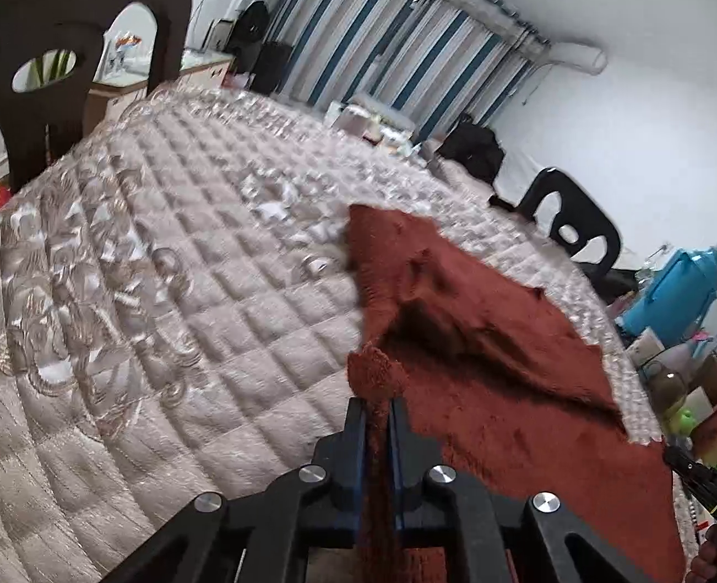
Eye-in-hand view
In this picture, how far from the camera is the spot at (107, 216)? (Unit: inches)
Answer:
Approximately 6.3in.
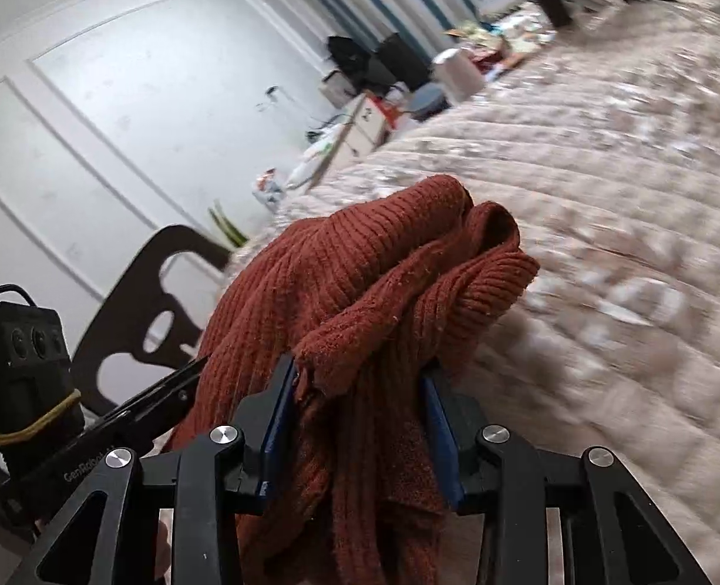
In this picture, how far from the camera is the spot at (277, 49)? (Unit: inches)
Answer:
Approximately 103.9in.
